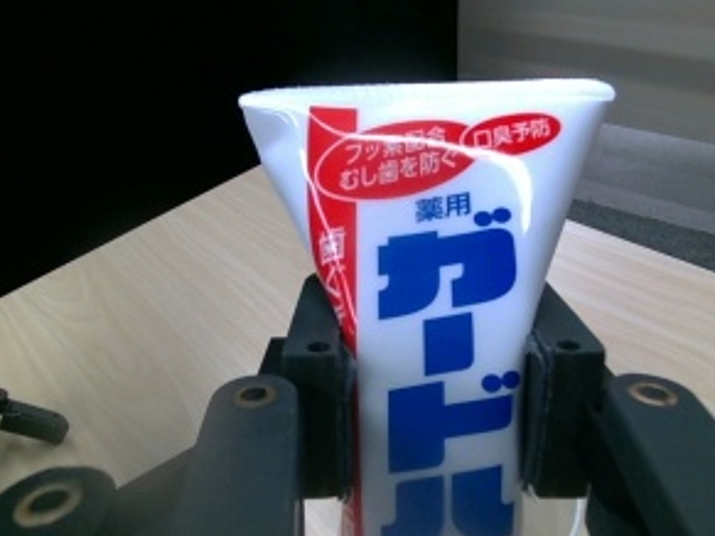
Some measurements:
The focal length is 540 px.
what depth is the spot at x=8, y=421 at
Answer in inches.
13.6 in

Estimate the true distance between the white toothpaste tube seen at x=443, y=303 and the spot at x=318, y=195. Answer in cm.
2.4 cm

